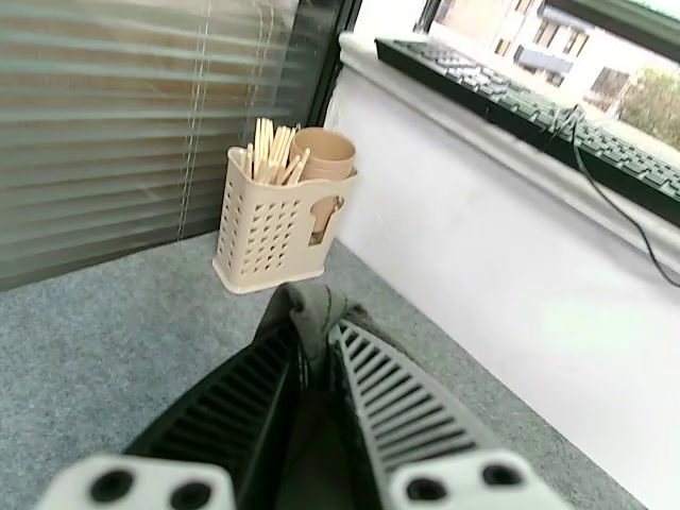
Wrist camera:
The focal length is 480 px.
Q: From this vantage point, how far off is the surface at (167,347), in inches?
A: 20.8
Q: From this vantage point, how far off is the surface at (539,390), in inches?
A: 23.9
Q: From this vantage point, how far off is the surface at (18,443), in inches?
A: 16.6
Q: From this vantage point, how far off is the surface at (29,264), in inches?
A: 22.0
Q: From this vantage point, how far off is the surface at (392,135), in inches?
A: 26.6
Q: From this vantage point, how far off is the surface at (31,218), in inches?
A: 21.0
